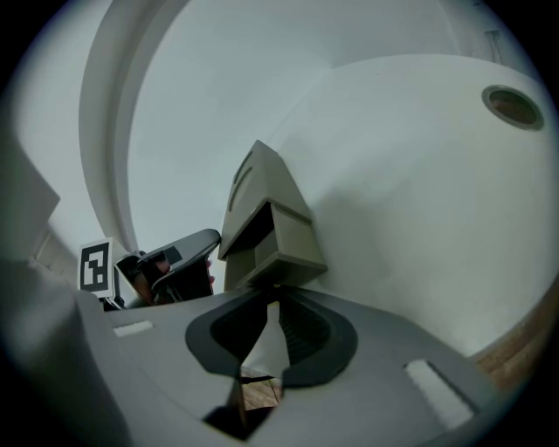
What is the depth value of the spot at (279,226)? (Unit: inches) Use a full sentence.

From the viewpoint of this photo, the spot at (279,226) is 4.4 inches away.

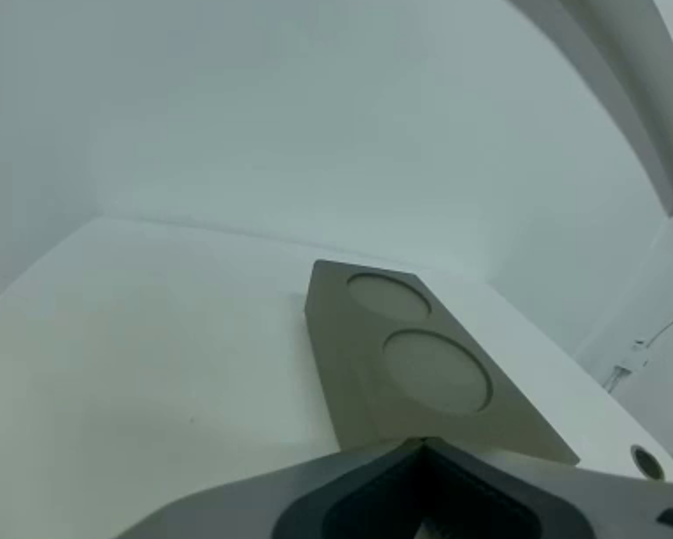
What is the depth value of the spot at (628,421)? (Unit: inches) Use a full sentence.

From the viewpoint of this photo, the spot at (628,421) is 7.7 inches away.

